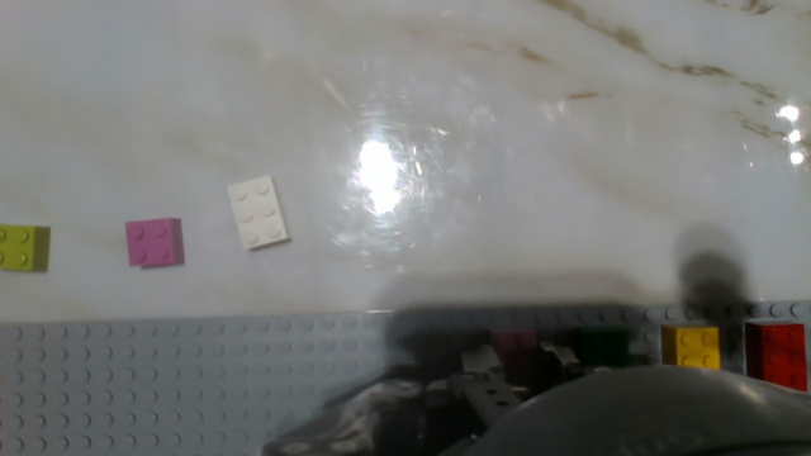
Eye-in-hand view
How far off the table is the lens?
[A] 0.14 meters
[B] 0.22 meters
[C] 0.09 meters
[B] 0.22 meters
